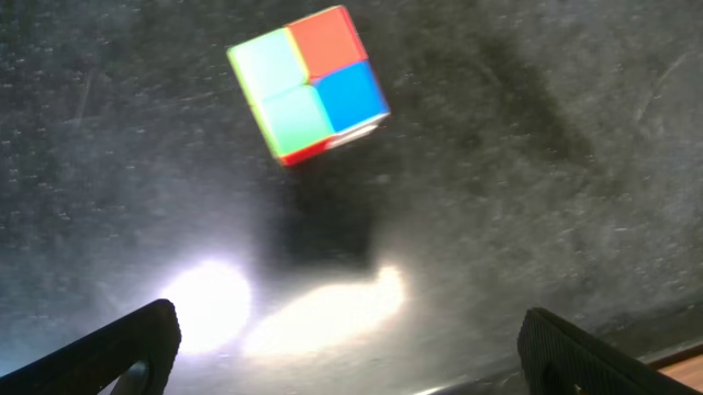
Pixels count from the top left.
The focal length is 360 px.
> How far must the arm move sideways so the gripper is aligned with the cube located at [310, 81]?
23 mm to the left
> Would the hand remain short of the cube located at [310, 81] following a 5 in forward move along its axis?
No
